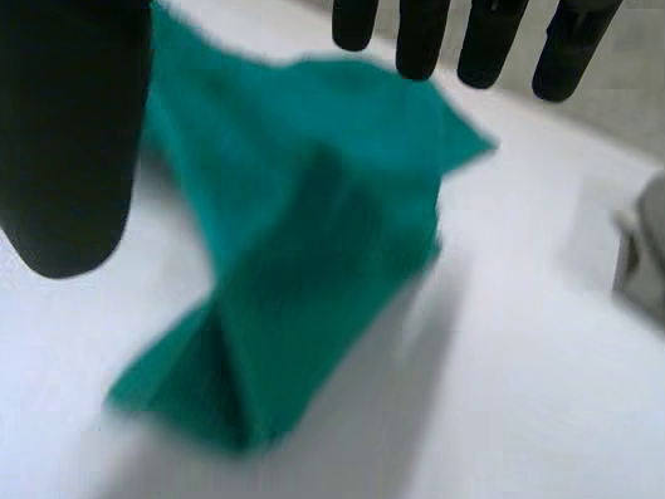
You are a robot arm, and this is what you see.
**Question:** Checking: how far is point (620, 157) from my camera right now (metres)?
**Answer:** It's roughly 0.583m from the lens.

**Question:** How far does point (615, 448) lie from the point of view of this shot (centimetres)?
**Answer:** Roughly 22.1cm.

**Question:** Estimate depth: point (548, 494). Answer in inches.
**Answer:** 7.6in or so.

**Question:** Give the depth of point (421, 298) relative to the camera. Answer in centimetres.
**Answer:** Roughly 25.9cm.

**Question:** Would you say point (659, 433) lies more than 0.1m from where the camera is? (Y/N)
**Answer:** Y

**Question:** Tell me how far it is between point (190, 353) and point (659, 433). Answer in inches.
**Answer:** Estimated: 8.7in.

